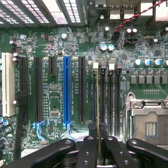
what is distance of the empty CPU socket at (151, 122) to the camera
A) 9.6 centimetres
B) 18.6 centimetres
B)

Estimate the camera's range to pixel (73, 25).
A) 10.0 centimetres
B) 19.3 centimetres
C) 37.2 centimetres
B)

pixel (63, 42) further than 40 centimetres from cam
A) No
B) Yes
A)

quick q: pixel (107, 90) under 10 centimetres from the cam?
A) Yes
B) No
B)

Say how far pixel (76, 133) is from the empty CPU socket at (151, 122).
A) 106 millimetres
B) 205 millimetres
A)

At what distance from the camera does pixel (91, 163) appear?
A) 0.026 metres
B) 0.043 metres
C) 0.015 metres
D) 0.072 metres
D)

